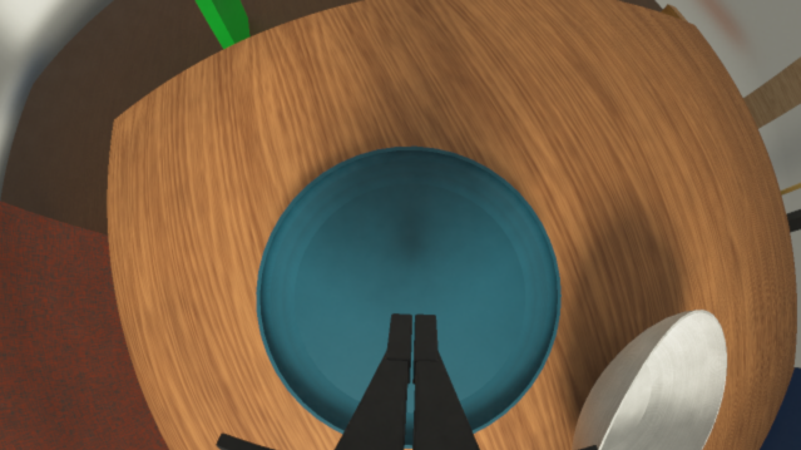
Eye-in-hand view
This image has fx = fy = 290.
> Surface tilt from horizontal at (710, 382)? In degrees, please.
74
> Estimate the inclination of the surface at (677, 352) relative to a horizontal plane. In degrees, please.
52
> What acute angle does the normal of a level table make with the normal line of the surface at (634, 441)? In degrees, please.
42
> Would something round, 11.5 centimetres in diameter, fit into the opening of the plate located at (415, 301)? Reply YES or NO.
YES
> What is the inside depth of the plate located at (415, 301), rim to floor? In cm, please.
1.1
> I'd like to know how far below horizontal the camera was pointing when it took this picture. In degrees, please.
78
